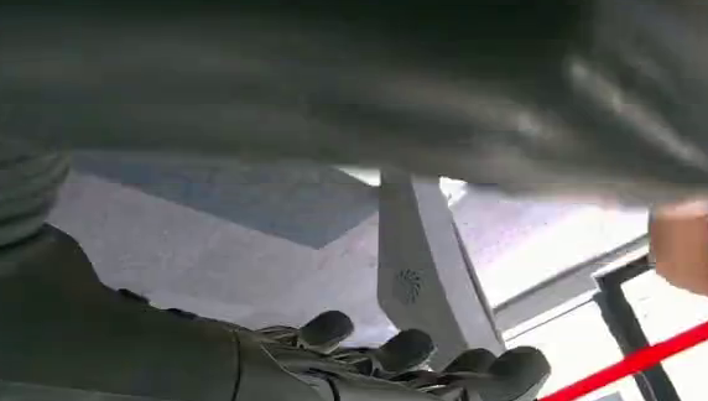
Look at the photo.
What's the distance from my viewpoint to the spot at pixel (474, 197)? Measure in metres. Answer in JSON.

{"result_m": 2.06}

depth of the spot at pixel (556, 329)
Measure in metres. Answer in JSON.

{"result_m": 3.44}

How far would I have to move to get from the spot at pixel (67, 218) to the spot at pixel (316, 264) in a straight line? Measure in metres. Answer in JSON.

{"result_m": 0.97}

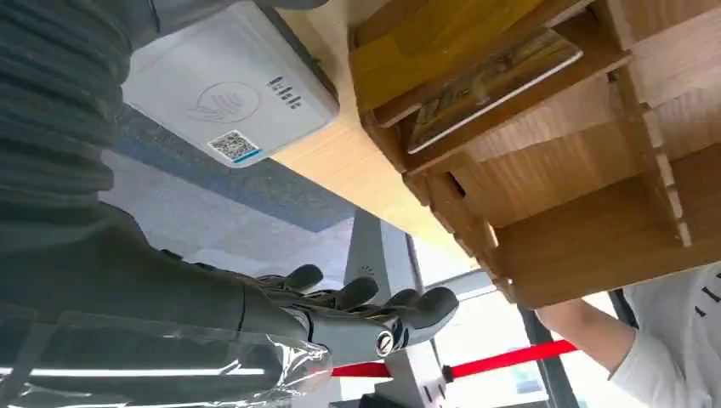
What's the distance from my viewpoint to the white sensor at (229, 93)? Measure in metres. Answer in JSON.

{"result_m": 0.19}

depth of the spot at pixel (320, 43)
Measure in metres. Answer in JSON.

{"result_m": 0.21}

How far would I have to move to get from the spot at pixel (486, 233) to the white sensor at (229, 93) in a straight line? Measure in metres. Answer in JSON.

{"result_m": 0.19}

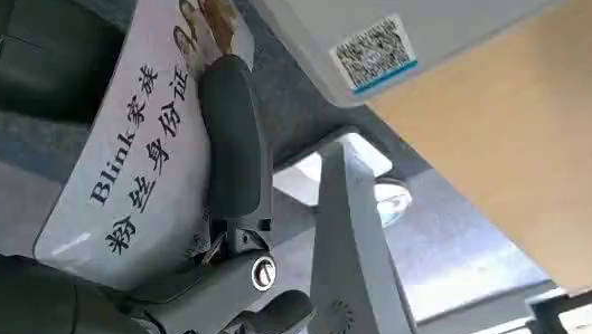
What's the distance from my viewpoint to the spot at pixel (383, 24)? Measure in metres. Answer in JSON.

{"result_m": 0.15}

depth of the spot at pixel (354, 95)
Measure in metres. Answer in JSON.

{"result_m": 0.17}

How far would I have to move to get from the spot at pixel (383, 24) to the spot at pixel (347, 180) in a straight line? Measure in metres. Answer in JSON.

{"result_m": 1.26}

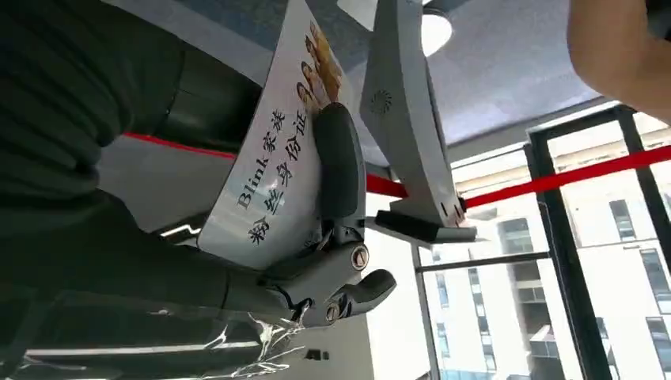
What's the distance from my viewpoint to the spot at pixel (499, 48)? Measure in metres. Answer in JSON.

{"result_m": 1.78}

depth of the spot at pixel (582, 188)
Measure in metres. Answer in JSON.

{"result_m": 2.78}

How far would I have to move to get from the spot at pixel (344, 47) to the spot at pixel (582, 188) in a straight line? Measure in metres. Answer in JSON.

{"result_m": 2.36}

